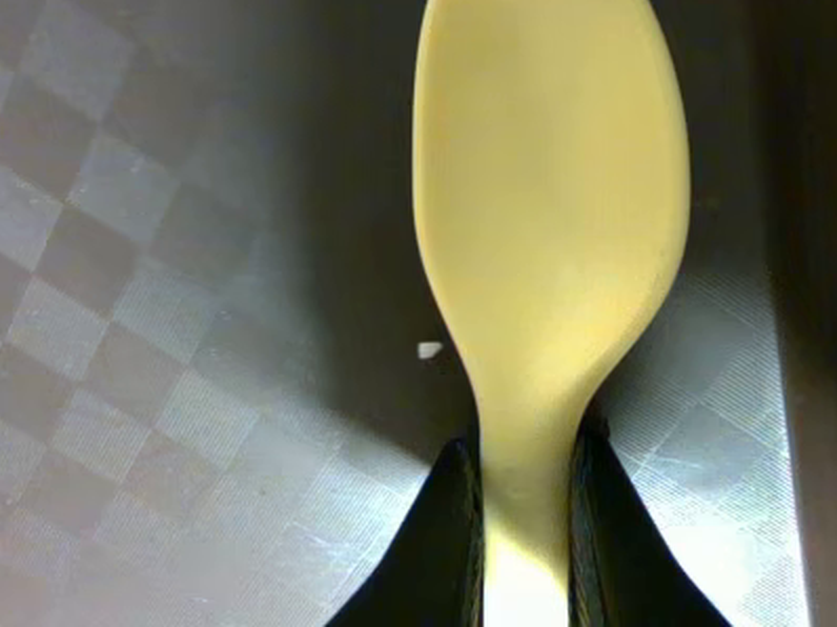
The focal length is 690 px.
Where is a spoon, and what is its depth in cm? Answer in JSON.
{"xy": [552, 163], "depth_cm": 7.9}
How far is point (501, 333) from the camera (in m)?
0.085
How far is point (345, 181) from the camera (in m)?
0.089
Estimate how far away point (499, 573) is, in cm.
9.1
